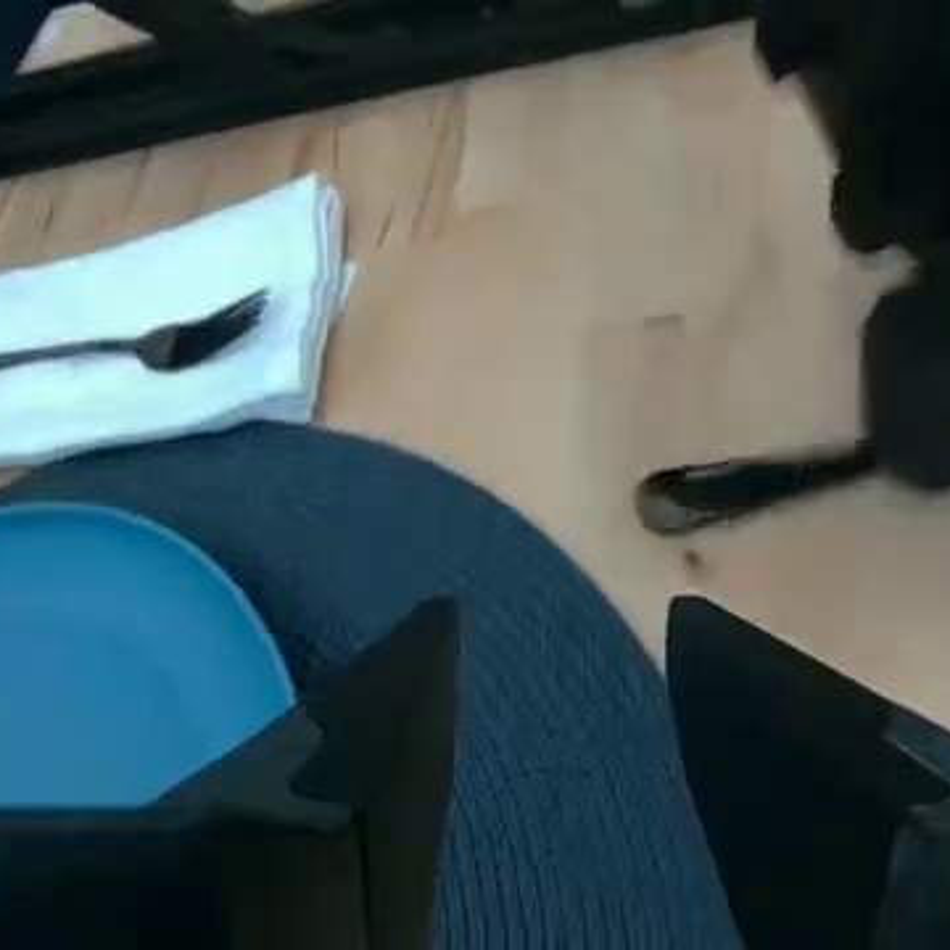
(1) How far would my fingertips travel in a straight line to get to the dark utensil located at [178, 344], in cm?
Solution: 28.0
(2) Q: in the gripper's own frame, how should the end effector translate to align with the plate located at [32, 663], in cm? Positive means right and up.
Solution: -16.0, -10.2
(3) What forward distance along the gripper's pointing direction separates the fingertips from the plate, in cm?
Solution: 15.0
